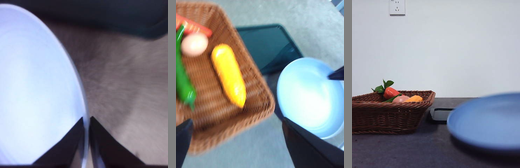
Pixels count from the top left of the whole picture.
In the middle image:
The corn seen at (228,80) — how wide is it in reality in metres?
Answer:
0.05 m wide.
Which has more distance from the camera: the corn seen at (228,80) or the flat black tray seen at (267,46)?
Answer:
Probably the flat black tray.
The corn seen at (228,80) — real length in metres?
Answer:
0.14 m.
